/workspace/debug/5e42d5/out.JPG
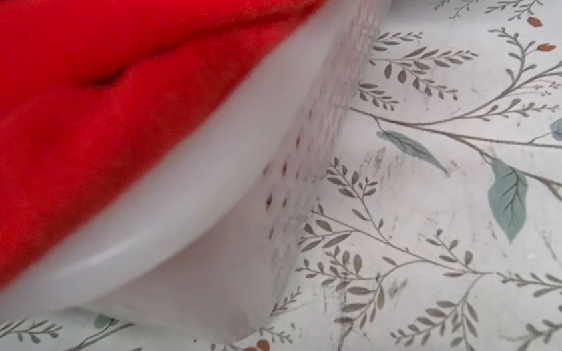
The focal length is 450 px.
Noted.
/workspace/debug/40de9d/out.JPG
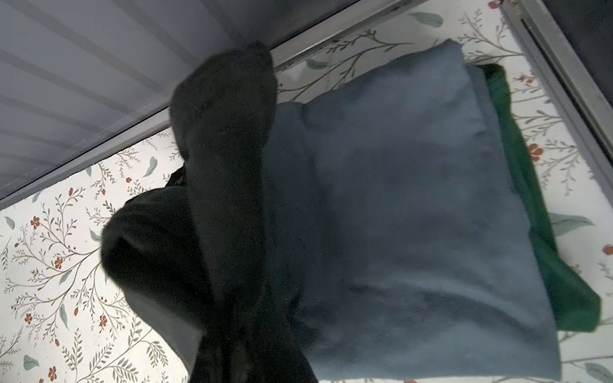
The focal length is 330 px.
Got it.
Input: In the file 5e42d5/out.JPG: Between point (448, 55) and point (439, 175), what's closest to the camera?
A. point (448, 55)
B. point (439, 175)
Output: B
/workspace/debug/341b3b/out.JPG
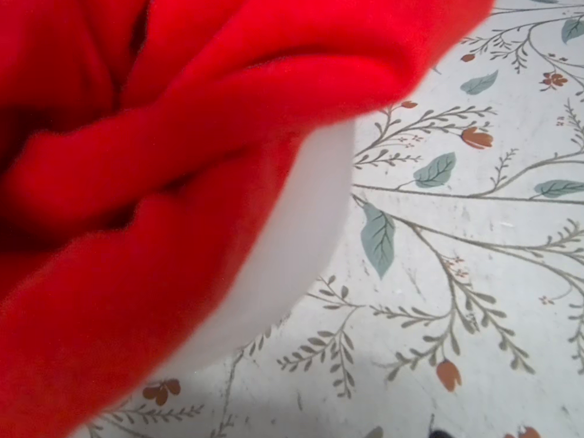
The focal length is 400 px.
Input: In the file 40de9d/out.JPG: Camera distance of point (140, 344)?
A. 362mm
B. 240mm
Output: A
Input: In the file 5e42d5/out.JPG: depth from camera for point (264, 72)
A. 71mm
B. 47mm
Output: A
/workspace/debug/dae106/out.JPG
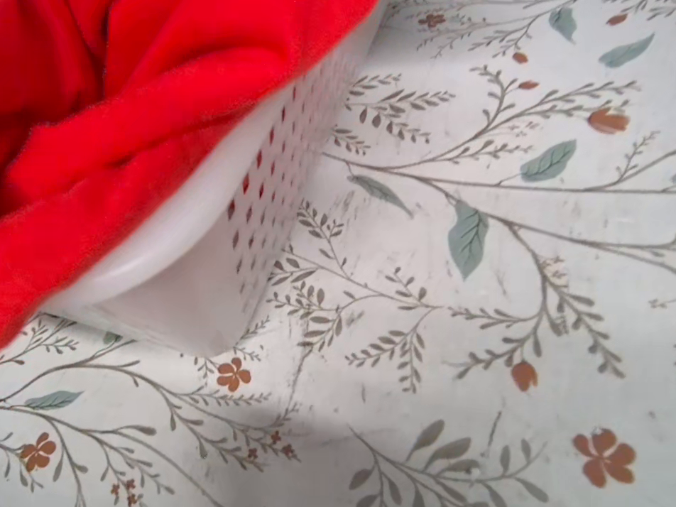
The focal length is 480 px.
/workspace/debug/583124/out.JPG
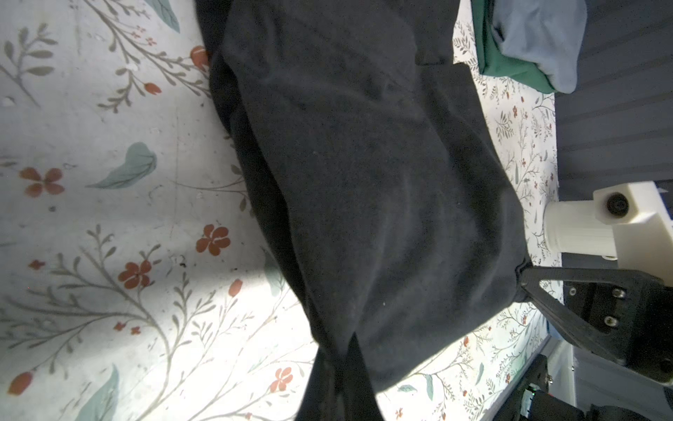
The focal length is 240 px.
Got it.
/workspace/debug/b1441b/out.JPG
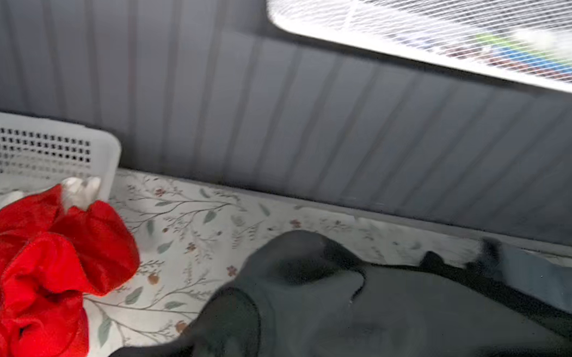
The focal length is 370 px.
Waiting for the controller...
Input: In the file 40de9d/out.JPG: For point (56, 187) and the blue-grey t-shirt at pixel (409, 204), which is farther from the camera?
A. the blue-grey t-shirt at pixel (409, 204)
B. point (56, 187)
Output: B
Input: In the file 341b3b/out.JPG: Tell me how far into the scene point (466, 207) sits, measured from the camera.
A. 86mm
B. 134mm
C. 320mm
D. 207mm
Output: D
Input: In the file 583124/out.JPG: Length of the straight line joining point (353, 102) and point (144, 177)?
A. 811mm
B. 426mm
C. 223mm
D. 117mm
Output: D
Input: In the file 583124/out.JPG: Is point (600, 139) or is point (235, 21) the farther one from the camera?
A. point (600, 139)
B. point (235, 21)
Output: A
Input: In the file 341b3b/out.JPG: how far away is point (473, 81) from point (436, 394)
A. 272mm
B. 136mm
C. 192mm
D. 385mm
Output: C
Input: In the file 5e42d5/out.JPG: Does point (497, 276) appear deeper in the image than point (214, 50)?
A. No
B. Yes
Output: B
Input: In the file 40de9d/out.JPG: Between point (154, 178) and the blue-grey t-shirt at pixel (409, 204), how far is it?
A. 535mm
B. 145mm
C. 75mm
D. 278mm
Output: D
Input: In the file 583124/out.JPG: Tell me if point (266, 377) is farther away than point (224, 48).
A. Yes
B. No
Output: A
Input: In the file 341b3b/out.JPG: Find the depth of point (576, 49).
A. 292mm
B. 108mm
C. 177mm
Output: A
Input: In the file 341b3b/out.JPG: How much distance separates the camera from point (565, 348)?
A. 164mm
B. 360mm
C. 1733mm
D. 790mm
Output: A
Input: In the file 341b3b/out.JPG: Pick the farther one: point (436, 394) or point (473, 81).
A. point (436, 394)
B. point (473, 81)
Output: B
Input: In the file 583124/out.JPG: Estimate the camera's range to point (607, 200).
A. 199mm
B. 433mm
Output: A
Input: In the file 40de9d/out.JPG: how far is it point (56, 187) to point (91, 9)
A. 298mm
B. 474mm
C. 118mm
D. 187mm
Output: A
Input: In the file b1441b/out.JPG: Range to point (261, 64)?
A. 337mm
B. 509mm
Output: B
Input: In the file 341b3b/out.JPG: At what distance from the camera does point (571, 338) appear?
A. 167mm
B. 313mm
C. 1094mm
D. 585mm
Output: A
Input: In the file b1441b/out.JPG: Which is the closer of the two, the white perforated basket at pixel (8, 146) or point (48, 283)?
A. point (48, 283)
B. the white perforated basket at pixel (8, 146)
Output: A
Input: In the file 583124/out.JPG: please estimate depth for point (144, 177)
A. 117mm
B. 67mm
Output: A
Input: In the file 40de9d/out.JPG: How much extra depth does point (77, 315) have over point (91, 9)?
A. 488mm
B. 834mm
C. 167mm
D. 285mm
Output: C
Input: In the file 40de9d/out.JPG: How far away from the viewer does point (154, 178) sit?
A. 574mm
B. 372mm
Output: B
